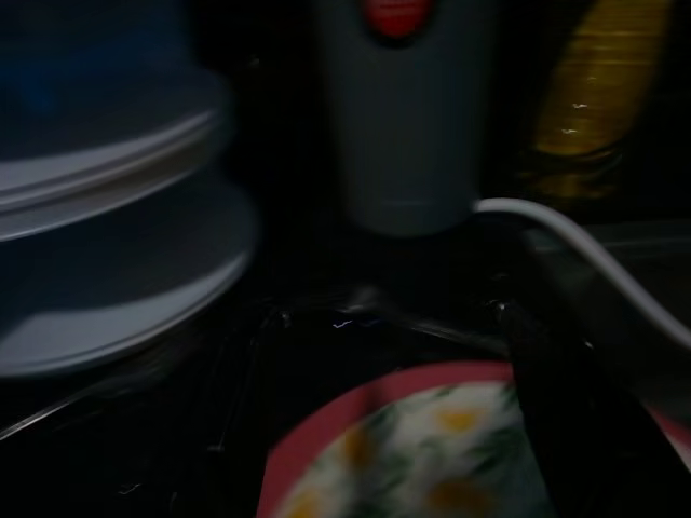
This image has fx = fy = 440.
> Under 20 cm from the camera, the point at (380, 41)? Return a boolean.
False
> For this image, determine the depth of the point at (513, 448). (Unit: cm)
18.5 cm
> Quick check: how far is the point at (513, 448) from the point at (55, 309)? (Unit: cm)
25.9 cm
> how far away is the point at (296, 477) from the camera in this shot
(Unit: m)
0.179 m
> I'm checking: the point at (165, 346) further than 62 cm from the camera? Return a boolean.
False
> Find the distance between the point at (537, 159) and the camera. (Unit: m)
0.381 m
